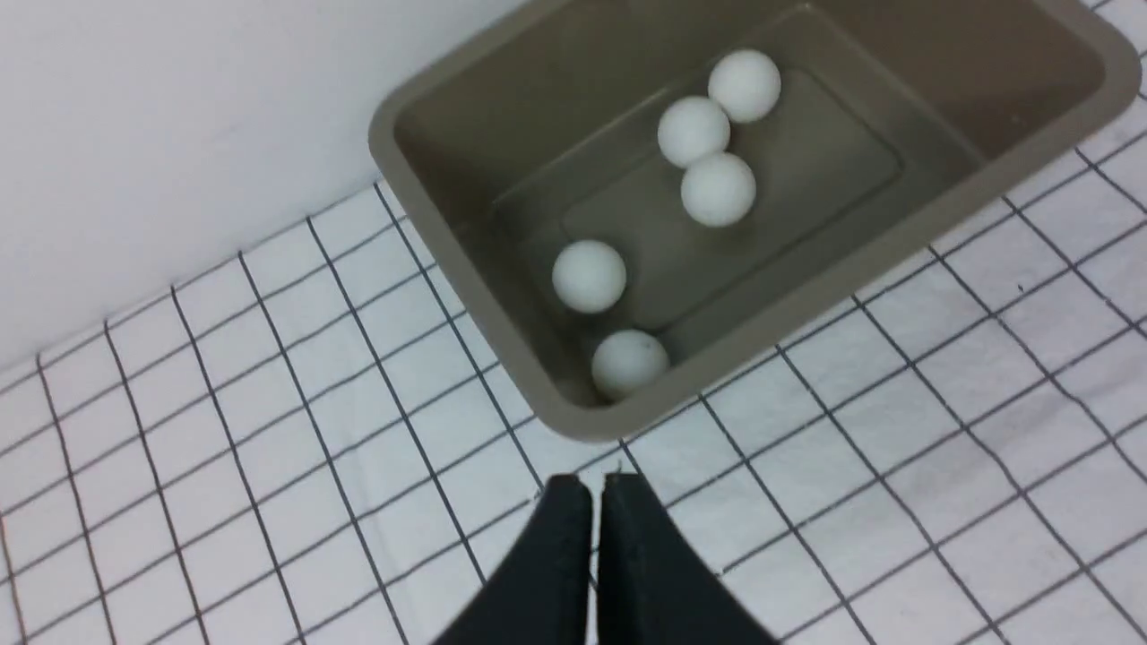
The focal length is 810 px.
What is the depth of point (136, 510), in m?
0.457
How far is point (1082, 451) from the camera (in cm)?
37.4
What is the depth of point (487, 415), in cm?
43.4
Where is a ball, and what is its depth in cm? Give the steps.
Pixel: (694, 128)
Edges: (659, 144), (725, 114)
Apparent size = √((725 - 659)² + (144 - 114)²) = 72 px
Physical size ≈ 3.9 cm
Depth = focal length · physical size / apparent size = 810 · 3.9 / 72 = 43.9 cm
